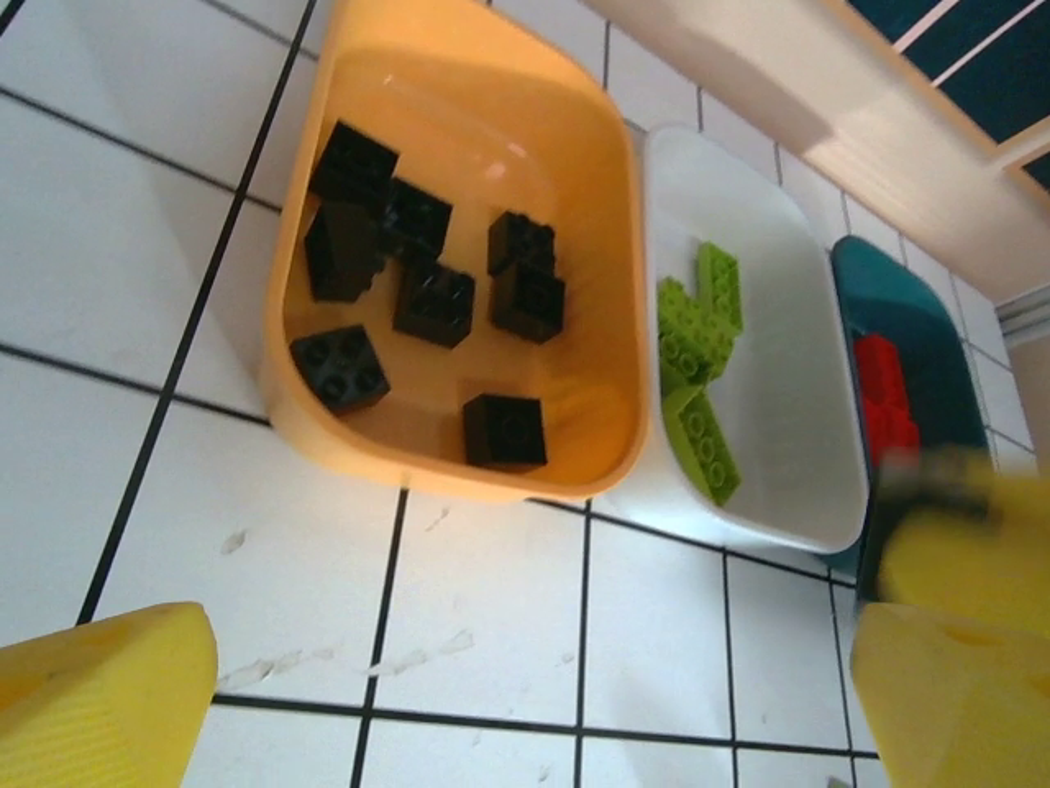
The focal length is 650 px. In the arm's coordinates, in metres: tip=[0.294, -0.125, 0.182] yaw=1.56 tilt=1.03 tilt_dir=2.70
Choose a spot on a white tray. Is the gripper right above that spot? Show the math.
White tray: pixel (781, 398)
Spot straight below the gripper: (246, 669)
Error right in the image ≈ 0.296 m
Error up in the image ≈ 0.167 m
Image right, in the arm's axes = (cos(yaw), sin(yaw)) = (cos(1.56), sin(1.56)) = (0.011, 1.000)
Image up, in the arm's axes = (-sin(yaw), cos(yaw)) = (-1.000, 0.011)
Move = error right × image right + error up × image up = 0.296 × (0.011, 1.000) + 0.167 × (-1.000, 0.011) = (-0.164, 0.298) m
New position = tip + move = (0.294, -0.125) + (-0.164, 0.298) = (0.130, 0.173) m
Distance to move = √((-0.164)² + 0.298²) = 0.340 m
Lined up (within 0.02 m)? 0.340 ≥ 0.02, so no
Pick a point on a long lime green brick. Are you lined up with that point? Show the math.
Long lime green brick: pixel (716, 266)
Spot straight below the gripper: (246, 669)
Error right in the image ≈ 0.259 m
Error up in the image ≈ 0.259 m
Image right, in the arm's axes = (cos(yaw), sin(yaw)) = (cos(1.56), sin(1.56)) = (0.011, 1.000)
Image up, in the arm's axes = (-sin(yaw), cos(yaw)) = (-1.000, 0.011)
Move = error right × image right + error up × image up = 0.259 × (0.011, 1.000) + 0.259 × (-1.000, 0.011) = (-0.256, 0.262) m
New position = tip + move = (0.294, -0.125) + (-0.256, 0.262) = (0.038, 0.137) m
Distance to move = √((-0.256)² + 0.262²) = 0.366 m
Lined up (within 0.02 m)? 0.366 ≥ 0.02, so no
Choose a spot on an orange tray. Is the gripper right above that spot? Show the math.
Orange tray: pixel (501, 127)
Spot straight below the gripper: (246, 669)
Error right in the image ≈ 0.087 m
Error up in the image ≈ 0.289 m
Image right, in the arm's axes = (cos(yaw), sin(yaw)) = (cos(1.56), sin(1.56)) = (0.011, 1.000)
Image up, in the arm's axes = (-sin(yaw), cos(yaw)) = (-1.000, 0.011)
Move = error right × image right + error up × image up = 0.087 × (0.011, 1.000) + 0.289 × (-1.000, 0.011) = (-0.288, 0.090) m
New position = tip + move = (0.294, -0.125) + (-0.288, 0.090) = (0.006, -0.035) m
Distance to move = √((-0.288)² + 0.090²) = 0.302 m
Lined up (within 0.02 m)? 0.302 ≥ 0.02, so no
